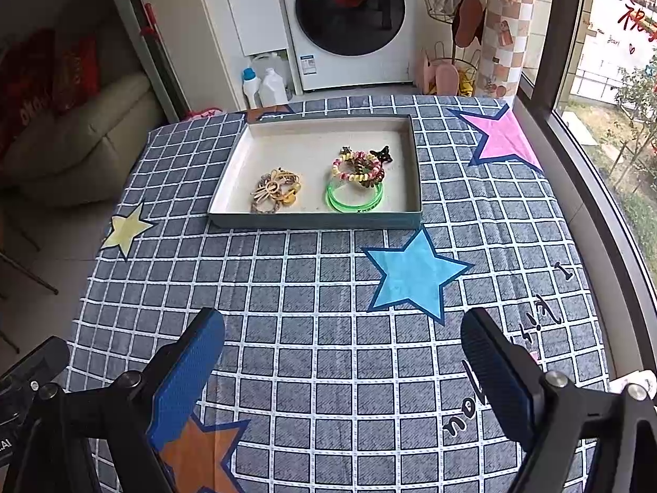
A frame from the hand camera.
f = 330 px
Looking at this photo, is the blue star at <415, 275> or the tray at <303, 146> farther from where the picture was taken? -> The tray is the more distant one.
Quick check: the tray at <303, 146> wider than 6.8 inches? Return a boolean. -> true
